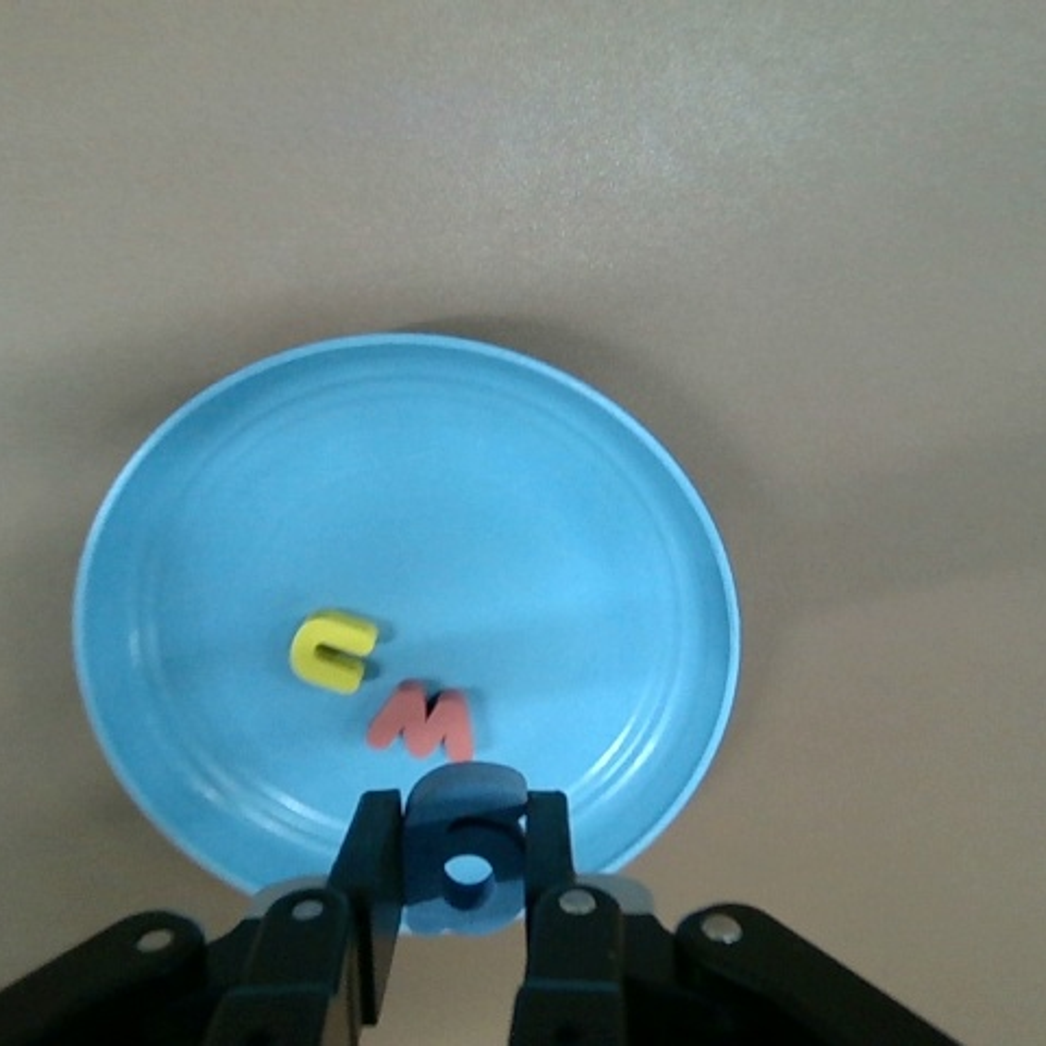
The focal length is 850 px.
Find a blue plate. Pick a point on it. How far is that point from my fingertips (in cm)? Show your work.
Where the fingertips would meet: pixel (463, 833), depth ≈ 16.4 cm
Blue plate: pixel (439, 489), depth ≈ 25.5 cm
Ahead = object depth - fingertip depth = 25.5 - 16.4 = 9.1 cm
Right of the fingertips ≈ -1.3 cm
Down from the fingertips ≈ -7.1 cm
Straight-line distance = √(ahead² + right² + down²) = √(9.1² + (-1.3)² + (-7.1)²) = 11.6 cm
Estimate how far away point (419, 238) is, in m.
0.238
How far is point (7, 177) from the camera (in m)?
0.230
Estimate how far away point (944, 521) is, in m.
0.268
